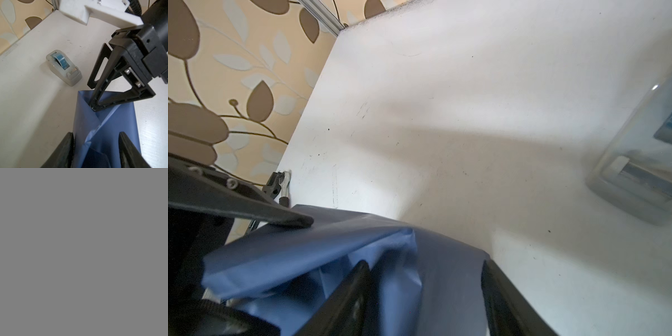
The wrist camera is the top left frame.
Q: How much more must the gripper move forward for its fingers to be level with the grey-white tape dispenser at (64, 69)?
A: ~211 millimetres.
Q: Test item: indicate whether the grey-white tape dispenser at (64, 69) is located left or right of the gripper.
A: Left.
